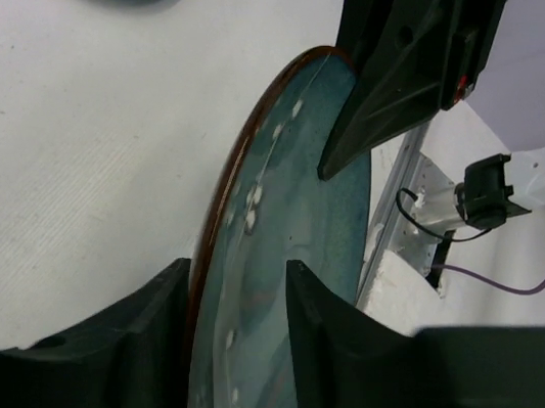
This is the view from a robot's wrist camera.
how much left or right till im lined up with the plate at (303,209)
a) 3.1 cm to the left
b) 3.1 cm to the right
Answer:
b
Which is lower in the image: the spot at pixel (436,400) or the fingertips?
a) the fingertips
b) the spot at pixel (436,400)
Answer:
b
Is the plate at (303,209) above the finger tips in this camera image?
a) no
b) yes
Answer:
b
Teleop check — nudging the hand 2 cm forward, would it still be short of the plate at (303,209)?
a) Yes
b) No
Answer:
a
